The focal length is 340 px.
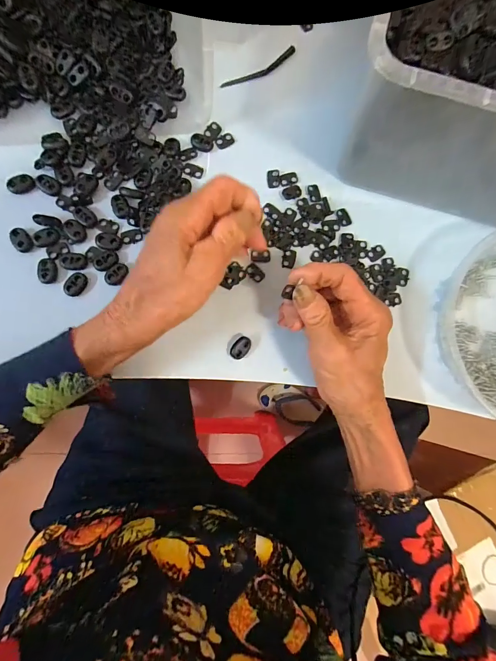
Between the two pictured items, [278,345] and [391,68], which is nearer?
[391,68]

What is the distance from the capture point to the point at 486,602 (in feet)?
1.78

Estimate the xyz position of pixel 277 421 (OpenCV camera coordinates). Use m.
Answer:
(0.087, 0.264, 0.978)

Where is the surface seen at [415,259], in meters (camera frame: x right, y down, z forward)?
(0.164, -0.069, 0.329)

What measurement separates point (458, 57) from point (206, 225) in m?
0.23

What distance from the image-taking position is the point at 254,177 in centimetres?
32.6

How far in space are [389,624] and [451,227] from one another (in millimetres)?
357

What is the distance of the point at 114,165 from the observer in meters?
0.30

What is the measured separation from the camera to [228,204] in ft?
0.75

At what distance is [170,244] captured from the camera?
209mm

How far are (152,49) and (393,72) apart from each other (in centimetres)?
23.9

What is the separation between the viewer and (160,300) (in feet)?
0.68

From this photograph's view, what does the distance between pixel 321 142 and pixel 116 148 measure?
0.19 metres

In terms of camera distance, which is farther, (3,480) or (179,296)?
(3,480)

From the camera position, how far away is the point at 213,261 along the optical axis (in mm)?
215

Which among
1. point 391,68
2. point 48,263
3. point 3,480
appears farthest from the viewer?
point 3,480

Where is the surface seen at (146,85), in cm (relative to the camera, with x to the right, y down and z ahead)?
(-9.3, -22.3, 30.6)

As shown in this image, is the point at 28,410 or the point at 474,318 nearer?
the point at 28,410

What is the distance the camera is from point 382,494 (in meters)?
0.27

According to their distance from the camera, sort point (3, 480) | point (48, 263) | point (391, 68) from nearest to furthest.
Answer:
point (391, 68)
point (48, 263)
point (3, 480)

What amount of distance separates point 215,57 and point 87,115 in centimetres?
14.0

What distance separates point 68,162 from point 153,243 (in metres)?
0.17

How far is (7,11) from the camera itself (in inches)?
10.80
